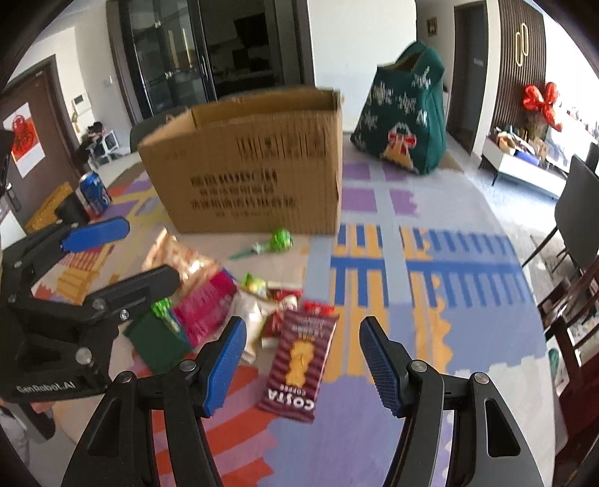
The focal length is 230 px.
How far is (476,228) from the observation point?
26.7cm

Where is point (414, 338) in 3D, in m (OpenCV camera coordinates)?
(0.104, 0.074, 0.188)

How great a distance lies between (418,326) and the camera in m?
0.195

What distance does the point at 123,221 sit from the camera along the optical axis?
13.6 cm

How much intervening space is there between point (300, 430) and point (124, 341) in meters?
0.221

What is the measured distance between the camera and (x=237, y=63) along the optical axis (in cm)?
248.6

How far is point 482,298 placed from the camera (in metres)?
0.200

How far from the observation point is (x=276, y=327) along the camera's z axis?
0.625ft

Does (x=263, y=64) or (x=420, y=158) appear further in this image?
(x=263, y=64)

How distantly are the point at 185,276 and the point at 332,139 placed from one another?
20.0 cm

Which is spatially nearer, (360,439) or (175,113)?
(360,439)

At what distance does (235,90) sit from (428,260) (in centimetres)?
365.0

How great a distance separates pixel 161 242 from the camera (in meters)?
0.231

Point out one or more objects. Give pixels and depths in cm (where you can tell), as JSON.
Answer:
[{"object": "open cardboard box", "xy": [258, 164], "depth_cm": 20.8}, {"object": "green lollipop", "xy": [280, 238], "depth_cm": 25.2}, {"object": "black mug", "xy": [71, 211]}, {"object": "maroon Costa packet", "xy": [299, 359], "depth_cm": 17.1}, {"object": "blue can", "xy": [94, 190]}]

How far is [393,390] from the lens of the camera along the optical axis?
6.7cm

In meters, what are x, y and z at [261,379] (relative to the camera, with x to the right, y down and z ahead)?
(-0.035, 0.105, 0.178)

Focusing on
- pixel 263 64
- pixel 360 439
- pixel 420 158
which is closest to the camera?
pixel 360 439

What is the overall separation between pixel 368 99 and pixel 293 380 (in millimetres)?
424
